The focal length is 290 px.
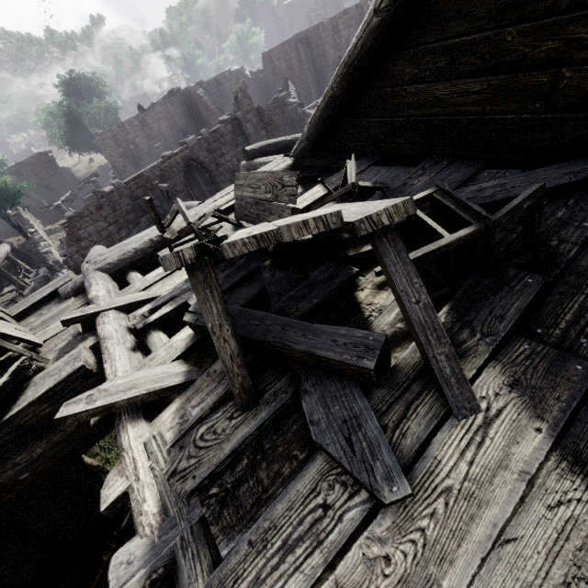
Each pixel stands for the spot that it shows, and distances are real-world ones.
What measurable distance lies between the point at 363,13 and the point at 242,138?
16156 millimetres

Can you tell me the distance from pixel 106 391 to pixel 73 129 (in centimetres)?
5039

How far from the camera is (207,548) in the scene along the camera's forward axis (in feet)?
5.18

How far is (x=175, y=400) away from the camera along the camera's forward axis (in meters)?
2.38

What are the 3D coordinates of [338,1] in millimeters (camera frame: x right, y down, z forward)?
(7294, -47899, 48125)

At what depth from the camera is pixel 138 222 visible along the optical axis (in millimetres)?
15719

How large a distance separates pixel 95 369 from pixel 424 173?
14.6ft

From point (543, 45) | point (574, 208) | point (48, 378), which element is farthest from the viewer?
point (48, 378)

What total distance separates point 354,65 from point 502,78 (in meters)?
1.74

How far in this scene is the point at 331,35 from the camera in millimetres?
26000

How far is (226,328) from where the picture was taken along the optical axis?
1.89 metres

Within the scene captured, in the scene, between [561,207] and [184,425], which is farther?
[561,207]

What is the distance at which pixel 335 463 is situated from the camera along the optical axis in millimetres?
1579

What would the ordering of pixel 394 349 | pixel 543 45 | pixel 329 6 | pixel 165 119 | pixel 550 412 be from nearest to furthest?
pixel 550 412 < pixel 394 349 < pixel 543 45 < pixel 165 119 < pixel 329 6

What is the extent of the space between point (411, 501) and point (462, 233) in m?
1.49

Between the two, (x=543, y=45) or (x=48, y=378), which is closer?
(x=543, y=45)

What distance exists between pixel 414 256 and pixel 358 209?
0.49 meters

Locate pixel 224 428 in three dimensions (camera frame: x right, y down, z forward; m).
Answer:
(-0.47, 0.92, 2.01)

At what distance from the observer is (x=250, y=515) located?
159 centimetres

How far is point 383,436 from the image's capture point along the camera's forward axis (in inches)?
60.8

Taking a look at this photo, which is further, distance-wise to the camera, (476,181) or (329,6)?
(329,6)

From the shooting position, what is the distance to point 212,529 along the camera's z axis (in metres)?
1.61

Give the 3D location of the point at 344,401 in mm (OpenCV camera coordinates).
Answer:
(301, 649, 1769)
